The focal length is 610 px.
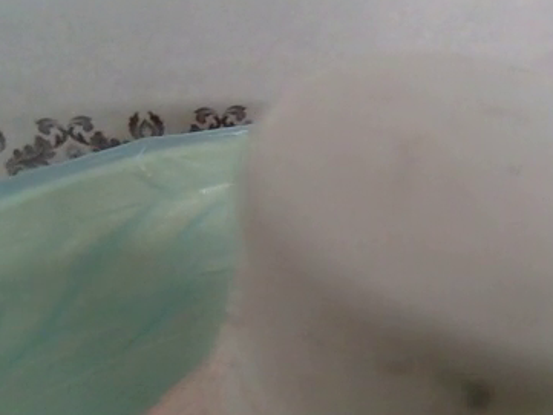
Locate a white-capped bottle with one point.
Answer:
(506, 299)

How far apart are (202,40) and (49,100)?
0.062 m

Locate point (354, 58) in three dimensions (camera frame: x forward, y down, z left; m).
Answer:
(0.241, -0.058, -0.031)

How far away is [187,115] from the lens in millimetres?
250

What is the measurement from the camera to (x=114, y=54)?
22.8 cm

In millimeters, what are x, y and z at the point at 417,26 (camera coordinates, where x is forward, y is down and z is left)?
(235, -70, -55)

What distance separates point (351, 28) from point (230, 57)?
47mm

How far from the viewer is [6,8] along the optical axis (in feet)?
0.697

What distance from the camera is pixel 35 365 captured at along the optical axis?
0.142m

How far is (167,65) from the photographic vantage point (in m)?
0.233

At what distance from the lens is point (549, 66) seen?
25.5 cm

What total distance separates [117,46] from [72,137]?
0.147 feet

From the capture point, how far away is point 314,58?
239 mm

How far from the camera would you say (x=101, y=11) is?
0.217m
